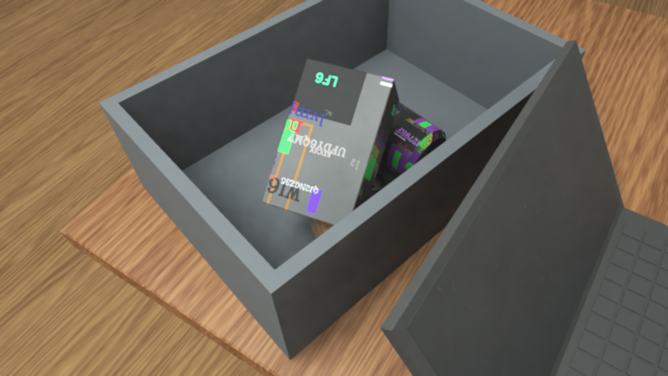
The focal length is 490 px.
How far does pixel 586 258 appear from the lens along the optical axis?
42.6 centimetres

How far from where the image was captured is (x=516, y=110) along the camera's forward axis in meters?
0.438

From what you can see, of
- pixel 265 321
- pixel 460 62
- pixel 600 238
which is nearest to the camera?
pixel 265 321

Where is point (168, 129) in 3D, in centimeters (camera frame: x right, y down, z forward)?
(-16.9, -6.0, 50.5)

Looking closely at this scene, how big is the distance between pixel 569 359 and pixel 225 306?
0.294 m

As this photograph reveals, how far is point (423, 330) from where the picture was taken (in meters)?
0.272

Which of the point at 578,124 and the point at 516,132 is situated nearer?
the point at 516,132

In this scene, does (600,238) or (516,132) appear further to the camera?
(600,238)

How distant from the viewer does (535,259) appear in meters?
0.362

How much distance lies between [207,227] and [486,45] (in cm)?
36.9

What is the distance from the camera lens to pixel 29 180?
1552 millimetres

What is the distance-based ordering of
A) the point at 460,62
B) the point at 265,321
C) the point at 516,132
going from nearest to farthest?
the point at 516,132
the point at 265,321
the point at 460,62

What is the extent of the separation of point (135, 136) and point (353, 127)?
0.186 m

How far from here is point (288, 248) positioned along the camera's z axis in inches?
18.97

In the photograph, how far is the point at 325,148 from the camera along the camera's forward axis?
0.399 m

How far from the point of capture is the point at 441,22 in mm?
579

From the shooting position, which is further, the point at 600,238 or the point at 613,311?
the point at 600,238

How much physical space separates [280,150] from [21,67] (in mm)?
1972

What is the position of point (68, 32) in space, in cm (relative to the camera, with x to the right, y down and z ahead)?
(-111.3, -65.3, 207.3)

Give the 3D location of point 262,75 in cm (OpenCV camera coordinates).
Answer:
(-8.0, -12.5, 55.1)

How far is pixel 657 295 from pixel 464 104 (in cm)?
29.0

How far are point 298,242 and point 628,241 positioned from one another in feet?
1.023

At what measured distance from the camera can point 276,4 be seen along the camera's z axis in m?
2.159
